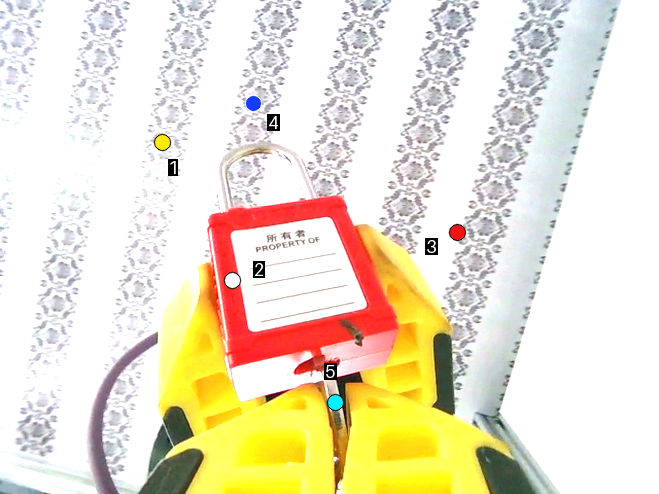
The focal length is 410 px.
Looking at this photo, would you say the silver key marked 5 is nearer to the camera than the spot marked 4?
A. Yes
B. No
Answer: A
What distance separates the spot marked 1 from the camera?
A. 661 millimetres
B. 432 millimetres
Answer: A
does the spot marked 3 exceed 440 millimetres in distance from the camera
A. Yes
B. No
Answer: A
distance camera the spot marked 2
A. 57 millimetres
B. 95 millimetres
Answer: B
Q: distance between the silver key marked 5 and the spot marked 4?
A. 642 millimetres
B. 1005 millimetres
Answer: A
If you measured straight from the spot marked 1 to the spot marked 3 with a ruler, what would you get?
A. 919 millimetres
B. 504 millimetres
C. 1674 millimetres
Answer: B
